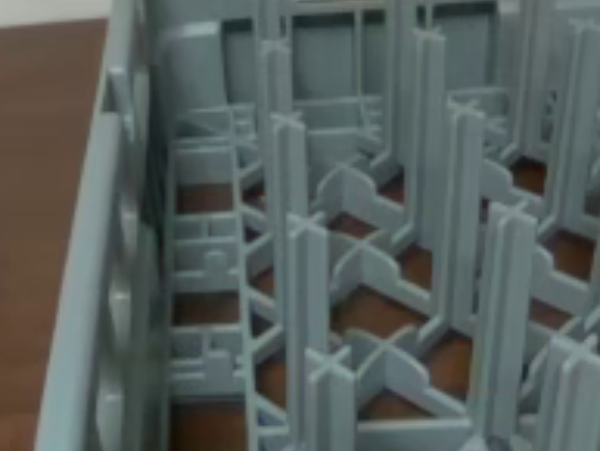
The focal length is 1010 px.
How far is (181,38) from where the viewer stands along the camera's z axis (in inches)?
17.59

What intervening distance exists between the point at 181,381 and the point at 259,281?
6.4 centimetres

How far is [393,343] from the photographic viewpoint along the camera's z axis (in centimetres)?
32.9

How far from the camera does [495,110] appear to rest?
0.472 m

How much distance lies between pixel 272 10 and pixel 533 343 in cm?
19.8

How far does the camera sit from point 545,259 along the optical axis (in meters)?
0.366

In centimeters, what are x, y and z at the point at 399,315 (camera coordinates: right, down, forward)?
(3.3, 3.1, 36.5)

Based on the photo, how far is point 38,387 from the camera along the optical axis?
1.138 ft

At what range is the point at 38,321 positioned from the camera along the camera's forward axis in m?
0.375

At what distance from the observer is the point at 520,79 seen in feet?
1.437

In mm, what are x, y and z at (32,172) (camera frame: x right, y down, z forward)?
(-126, -25, 463)

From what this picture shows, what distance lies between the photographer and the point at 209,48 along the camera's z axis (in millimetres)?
452

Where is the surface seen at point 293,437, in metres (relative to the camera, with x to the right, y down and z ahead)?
(-0.003, 0.061, 0.302)

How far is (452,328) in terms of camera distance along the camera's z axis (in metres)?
0.356
